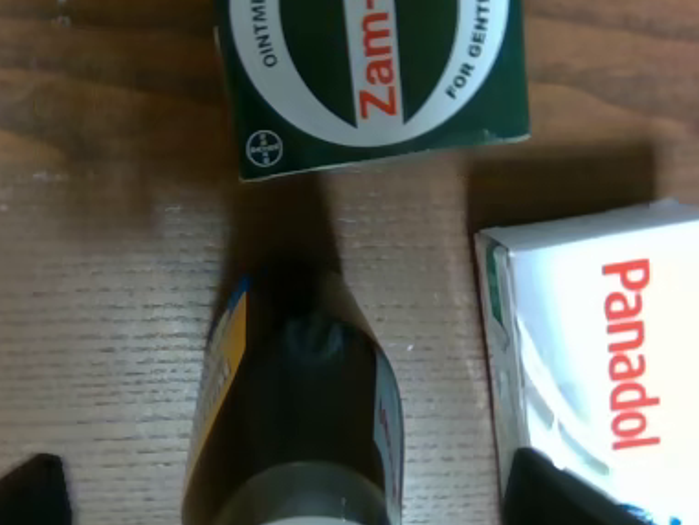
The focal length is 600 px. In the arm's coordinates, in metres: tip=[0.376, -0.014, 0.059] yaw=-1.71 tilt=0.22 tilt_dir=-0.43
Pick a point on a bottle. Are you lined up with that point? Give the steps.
Bottle: at (294, 469)
Going straight down, the gripper lands at: (253, 333)
Gap right in the image ≈ 0.003 m
Gap up in the image ≈ 0.010 m (as if seen from straight overhead; perspective puts the point's pixel below the landing spot)
Image right, in the arm's axes = (cos(yaw), sin(yaw)) = (cos(-1.71), sin(-1.71)) = (-0.139, -0.990)
Image up, in the arm's axes = (-sin(yaw), cos(yaw)) = (0.990, -0.139)
Move = gap right × image right + gap up × image up = 0.003 × (-0.139, -0.990) + 0.010 × (0.990, -0.139) = (0.009, -0.004) m
New position = tip + move = (0.376, -0.014) + (0.009, -0.004) = (0.385, -0.018) m
Length of the move = √(0.009² + (-0.004)²) = 0.010 m
Lined up (within 0.02 m)? 0.010 < 0.02, so yes
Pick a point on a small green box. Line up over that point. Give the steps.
Small green box: at (371, 33)
Going straight down, the gripper lands at: (253, 333)
Gap right in the image ≈ 0.022 m
Gap up in the image ≈ 0.073 m
Image right, in the arm's axes = (cos(yaw), sin(yaw)) = (cos(-1.71), sin(-1.71)) = (-0.139, -0.990)
Image up, in the arm's axes = (-sin(yaw), cos(yaw)) = (0.990, -0.139)
Move = gap right × image right + gap up × image up = 0.022 × (-0.139, -0.990) + 0.073 × (0.990, -0.139) = (0.069, -0.032) m
New position = tip + move = (0.376, -0.014) + (0.069, -0.032) = (0.445, -0.046) m
Length of the move = √(0.069² + (-0.032)²) = 0.076 m
Lined up already (within 0.02 m)? 0.076 ≥ 0.02, so no
